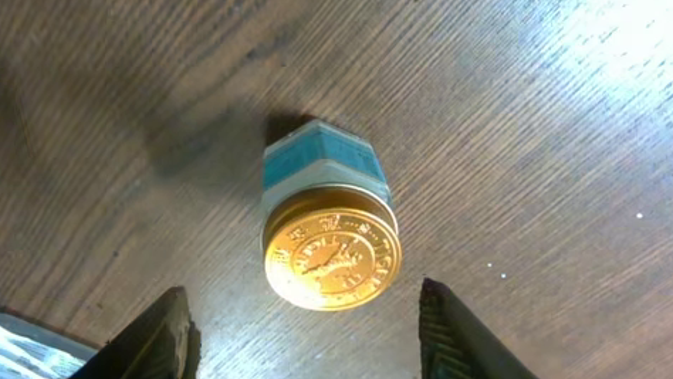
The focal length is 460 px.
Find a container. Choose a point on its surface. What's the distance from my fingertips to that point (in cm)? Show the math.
Where the fingertips would meet: pixel (285, 312), depth ≈ 9.5 cm
Container: pixel (330, 232), depth ≈ 11.7 cm
Forward = object depth - fingertip depth = 11.7 - 9.5 = 2.2 cm
Right of the fingertips ≈ 1.1 cm
Down from the fingertips ≈ -1.2 cm
Total distance = √(forward² + right² + down²) = √(2.2² + 1.1² + (-1.2)²) = 2.7 cm
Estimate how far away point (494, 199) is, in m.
0.183
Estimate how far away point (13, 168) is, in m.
0.170
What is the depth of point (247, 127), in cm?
16.5
